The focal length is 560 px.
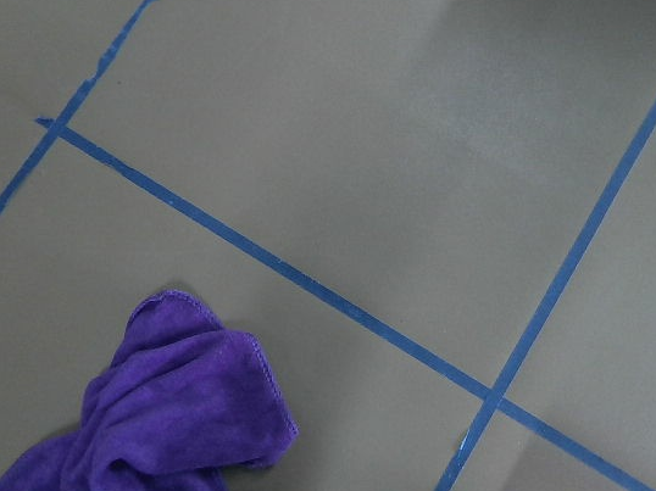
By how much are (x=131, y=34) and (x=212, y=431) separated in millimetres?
322

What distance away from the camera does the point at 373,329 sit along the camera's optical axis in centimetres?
42.7

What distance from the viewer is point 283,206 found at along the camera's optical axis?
44.3cm

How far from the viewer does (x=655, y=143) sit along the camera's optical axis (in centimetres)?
43.6

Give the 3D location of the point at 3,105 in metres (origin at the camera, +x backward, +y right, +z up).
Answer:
(-0.463, -0.262, 0.114)

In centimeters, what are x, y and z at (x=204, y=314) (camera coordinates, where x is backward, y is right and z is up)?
(-43.4, -9.4, -5.3)

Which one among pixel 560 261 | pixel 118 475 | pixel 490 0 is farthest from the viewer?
pixel 490 0

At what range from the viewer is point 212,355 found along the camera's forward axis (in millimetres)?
415

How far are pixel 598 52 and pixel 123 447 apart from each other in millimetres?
465

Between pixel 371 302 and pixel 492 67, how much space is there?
0.704 ft

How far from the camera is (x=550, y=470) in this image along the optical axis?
40.7 centimetres

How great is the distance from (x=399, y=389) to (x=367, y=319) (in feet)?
0.185

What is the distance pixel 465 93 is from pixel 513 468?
29.0 cm

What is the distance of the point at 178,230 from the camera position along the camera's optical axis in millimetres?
444

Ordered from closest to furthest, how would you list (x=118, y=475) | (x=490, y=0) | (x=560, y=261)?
(x=118, y=475)
(x=560, y=261)
(x=490, y=0)

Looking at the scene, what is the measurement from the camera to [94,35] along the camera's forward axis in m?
0.469

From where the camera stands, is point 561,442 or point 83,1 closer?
point 561,442

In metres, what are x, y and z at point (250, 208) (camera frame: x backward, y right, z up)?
(-0.444, -0.061, 0.029)

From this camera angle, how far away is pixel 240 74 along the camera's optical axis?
18.07 inches

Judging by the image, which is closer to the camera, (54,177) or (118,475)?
(118,475)

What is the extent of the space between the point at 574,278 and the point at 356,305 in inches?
6.63

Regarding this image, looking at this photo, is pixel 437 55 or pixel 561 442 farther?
pixel 437 55

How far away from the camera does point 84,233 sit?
1.467 ft
